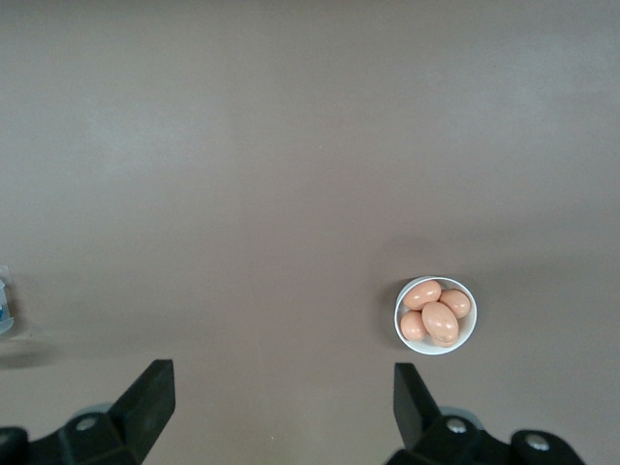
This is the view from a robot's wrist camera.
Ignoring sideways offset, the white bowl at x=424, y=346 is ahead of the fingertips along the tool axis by 36.8 centimeters.
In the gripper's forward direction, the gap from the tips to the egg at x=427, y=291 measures 36.1 centimeters.
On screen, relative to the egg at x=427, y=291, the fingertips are lower.
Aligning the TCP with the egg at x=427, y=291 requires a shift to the right.
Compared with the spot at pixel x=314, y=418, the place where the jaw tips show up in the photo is higher.
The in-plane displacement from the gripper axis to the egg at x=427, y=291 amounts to 17.8 centimeters to the right and 6.4 centimeters down.
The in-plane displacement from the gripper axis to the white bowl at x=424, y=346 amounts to 17.9 centimeters to the right and 14.9 centimeters down.
